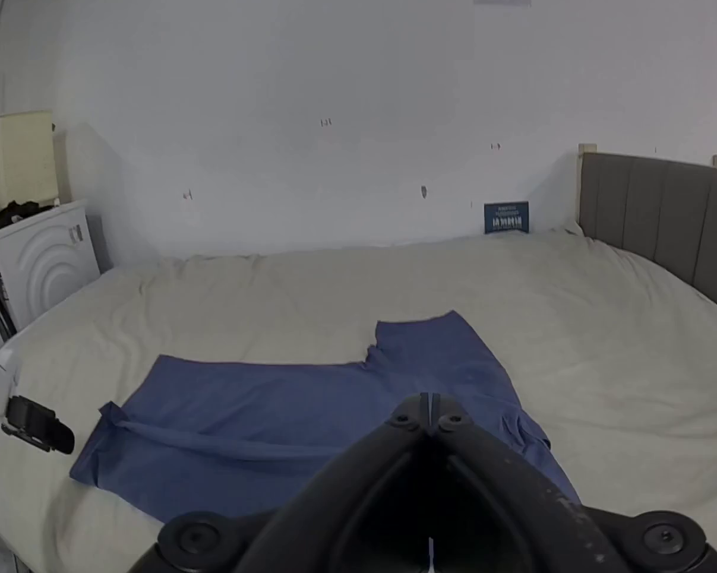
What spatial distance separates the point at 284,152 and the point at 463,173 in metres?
0.66

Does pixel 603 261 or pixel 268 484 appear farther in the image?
pixel 603 261

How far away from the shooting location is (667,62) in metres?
0.75

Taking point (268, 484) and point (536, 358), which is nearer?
point (268, 484)

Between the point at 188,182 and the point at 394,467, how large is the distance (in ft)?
4.86

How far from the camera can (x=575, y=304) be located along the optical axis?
0.58 meters

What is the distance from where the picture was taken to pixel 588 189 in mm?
900

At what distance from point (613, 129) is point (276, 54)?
1330mm

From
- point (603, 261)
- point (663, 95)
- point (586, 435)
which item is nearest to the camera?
point (586, 435)

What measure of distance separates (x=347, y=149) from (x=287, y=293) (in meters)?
0.58

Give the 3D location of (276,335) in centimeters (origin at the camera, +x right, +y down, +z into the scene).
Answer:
(-16.8, 9.9, 67.9)

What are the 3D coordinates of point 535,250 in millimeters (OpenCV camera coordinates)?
(521, -102, 898)

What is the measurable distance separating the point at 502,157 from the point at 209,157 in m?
1.14

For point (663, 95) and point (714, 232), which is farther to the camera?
point (663, 95)

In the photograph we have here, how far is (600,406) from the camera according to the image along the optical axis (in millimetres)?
351

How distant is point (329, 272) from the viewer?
981mm

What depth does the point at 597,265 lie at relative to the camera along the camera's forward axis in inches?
27.81

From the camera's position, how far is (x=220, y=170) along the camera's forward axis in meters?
1.24

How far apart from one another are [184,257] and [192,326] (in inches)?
31.22

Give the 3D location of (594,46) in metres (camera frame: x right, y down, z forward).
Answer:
(0.844, -0.907, 0.819)

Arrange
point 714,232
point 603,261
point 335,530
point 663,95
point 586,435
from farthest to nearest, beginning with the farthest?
point 663,95, point 603,261, point 714,232, point 586,435, point 335,530

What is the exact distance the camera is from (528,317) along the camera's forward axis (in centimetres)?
58.4

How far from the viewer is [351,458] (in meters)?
0.08
